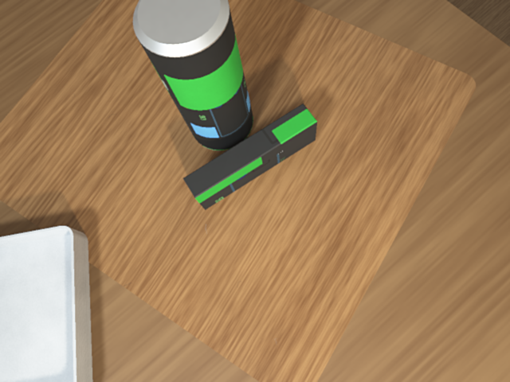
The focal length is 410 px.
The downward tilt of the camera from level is 72°.
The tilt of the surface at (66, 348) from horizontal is 0°.
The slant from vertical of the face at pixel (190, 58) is 1°.
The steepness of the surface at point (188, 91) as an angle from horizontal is 90°.
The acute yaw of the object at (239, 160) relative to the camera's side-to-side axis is 32°.
